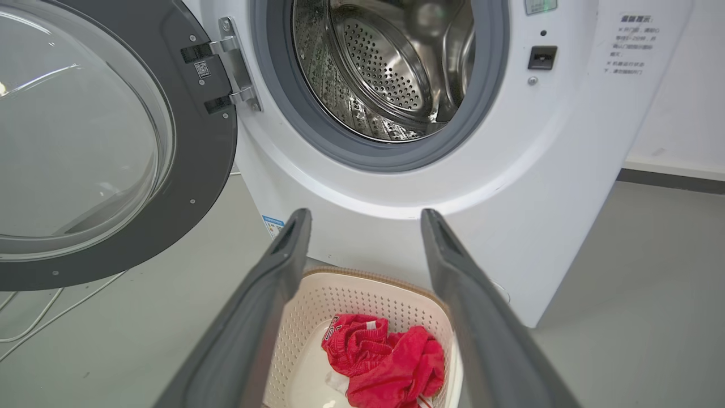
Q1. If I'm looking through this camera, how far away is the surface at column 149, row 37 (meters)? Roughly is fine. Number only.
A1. 0.34

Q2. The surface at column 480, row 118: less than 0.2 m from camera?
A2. nope

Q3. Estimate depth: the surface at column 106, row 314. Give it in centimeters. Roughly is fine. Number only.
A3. 69

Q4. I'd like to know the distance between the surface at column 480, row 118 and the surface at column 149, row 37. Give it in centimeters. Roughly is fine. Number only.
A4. 42

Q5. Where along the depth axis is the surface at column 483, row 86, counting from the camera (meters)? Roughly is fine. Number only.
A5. 0.31

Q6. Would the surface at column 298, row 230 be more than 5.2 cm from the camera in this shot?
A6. yep

